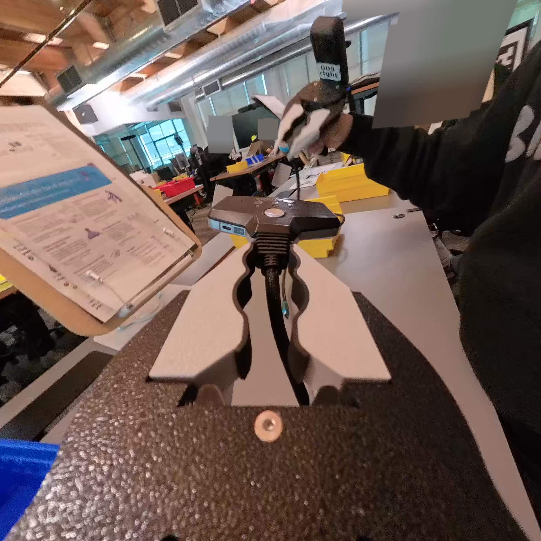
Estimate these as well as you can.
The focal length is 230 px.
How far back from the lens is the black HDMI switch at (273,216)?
0.161 meters, roughly.
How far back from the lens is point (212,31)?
4.556 meters, roughly.
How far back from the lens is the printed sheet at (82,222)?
0.433 meters, roughly.
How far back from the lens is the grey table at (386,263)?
0.504 meters, roughly.
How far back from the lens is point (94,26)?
3.755 meters, roughly.
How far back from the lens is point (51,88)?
4.924 meters, roughly.
